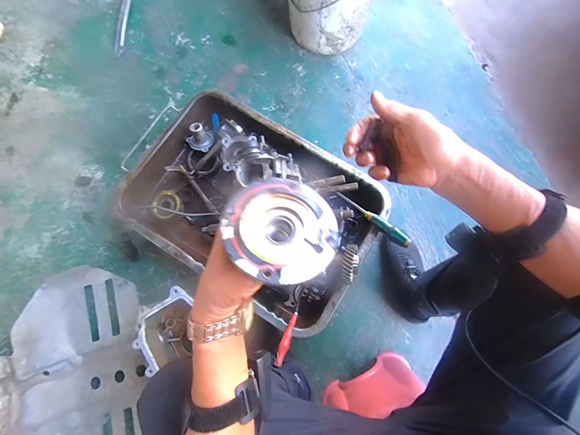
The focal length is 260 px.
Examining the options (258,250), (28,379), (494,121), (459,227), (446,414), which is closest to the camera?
(258,250)

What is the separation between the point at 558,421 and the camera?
309mm

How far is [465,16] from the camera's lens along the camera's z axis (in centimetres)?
102.7

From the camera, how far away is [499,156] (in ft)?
2.59

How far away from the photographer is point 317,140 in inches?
32.39

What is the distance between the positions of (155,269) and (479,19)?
148.1 cm

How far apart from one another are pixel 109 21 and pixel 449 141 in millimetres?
1158

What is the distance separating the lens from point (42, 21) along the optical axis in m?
0.91

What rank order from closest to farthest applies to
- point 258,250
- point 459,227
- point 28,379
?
point 258,250
point 459,227
point 28,379

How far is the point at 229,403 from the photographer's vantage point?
0.26 meters

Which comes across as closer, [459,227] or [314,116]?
[459,227]

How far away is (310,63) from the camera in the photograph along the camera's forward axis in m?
0.86

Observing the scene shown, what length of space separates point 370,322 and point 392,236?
265 millimetres

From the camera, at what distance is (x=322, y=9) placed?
71.5 centimetres

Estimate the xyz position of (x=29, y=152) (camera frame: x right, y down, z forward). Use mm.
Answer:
(-804, -200, 805)

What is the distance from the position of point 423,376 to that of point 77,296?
942 millimetres

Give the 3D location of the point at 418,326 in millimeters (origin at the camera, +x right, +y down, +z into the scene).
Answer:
(349, 295, 704)

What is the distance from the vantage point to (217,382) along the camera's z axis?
10.20 inches

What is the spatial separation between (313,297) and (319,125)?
0.53 m

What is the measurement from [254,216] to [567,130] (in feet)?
4.08

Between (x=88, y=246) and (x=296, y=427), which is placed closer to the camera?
(x=296, y=427)

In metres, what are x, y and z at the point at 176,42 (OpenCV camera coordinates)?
(-0.385, -0.591, 0.882)

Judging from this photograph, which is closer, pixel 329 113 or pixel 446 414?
pixel 446 414
